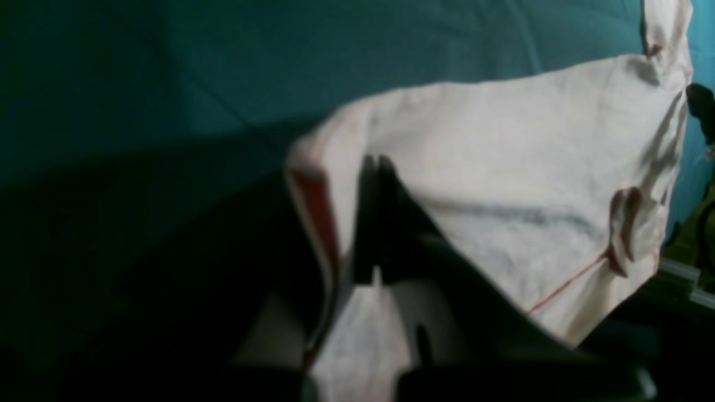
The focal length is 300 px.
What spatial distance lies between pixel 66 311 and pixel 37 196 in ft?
0.15

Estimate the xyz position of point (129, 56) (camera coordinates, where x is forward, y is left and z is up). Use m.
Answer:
(0.102, 0.080, 0.050)

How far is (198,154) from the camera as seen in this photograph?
0.12 metres

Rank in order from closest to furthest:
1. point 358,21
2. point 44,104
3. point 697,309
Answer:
point 44,104 < point 358,21 < point 697,309

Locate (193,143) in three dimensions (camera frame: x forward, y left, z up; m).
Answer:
(0.119, 0.067, 0.024)

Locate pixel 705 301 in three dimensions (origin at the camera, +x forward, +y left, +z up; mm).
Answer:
(722, -836, -239)

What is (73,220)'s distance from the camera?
105mm

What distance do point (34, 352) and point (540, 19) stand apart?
320mm

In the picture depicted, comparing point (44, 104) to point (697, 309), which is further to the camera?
point (697, 309)

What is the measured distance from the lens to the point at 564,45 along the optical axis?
228mm

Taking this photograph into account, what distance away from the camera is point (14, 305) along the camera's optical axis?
0.339 feet

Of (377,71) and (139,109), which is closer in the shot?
(139,109)

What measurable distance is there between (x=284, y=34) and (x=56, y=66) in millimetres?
77

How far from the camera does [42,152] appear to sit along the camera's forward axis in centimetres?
9.7

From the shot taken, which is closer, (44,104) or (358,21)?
(44,104)

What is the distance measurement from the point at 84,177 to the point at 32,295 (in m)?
0.05

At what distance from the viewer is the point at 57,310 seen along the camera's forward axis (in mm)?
110

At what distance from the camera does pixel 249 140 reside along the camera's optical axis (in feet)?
0.43

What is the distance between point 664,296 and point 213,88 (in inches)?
43.01

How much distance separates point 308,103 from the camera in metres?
0.14

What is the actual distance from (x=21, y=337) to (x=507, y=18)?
0.29 meters

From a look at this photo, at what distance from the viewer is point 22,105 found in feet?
0.30

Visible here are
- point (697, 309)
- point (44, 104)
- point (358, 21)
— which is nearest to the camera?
point (44, 104)
